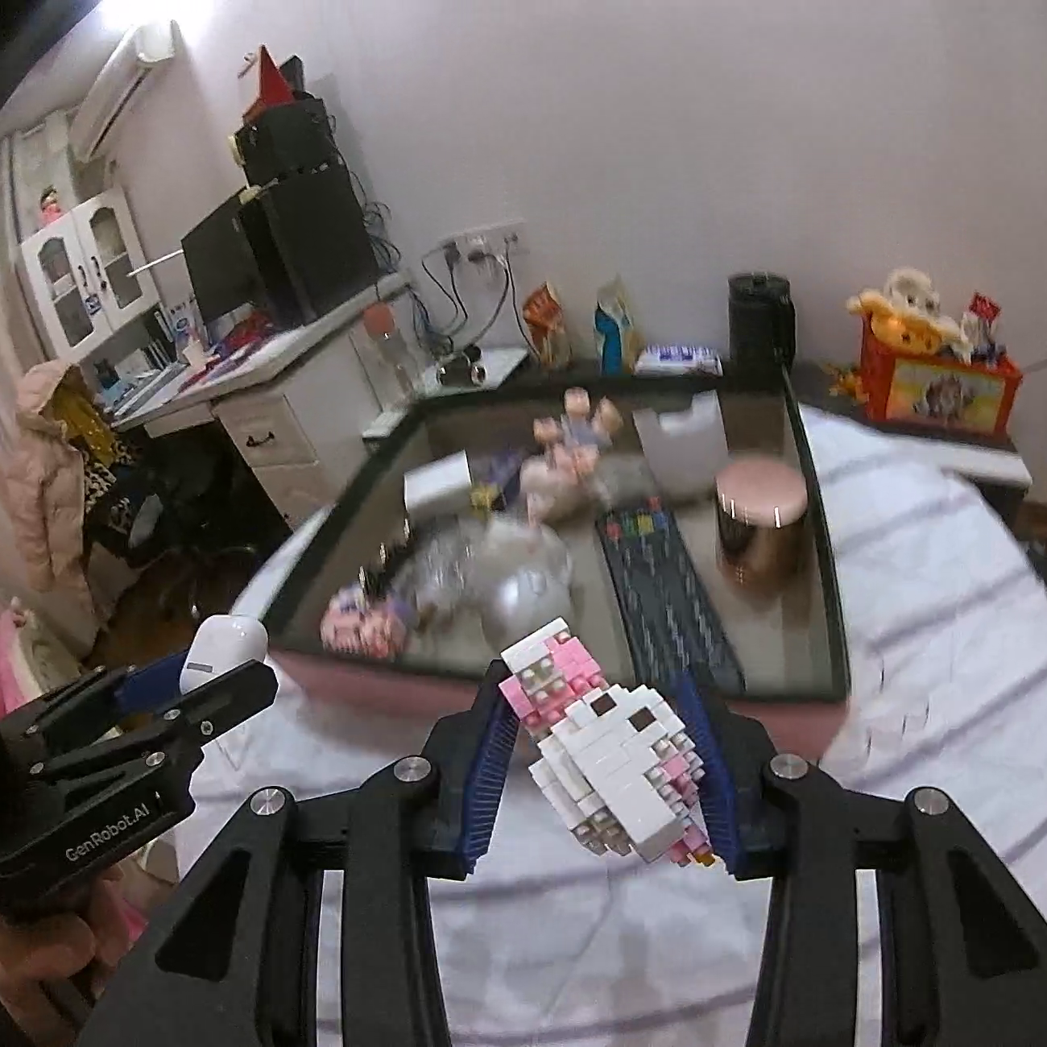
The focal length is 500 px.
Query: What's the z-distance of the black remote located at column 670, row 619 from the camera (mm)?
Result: Around 226 mm.
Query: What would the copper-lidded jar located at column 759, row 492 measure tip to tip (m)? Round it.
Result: About 0.07 m, I think.
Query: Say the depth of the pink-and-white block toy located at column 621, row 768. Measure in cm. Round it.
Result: Roughly 9 cm from the viewpoint.
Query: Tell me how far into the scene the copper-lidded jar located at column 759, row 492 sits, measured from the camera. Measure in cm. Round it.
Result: Roughly 23 cm from the viewpoint.
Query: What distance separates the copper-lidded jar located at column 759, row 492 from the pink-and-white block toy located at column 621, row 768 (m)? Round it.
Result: I get 0.17 m.
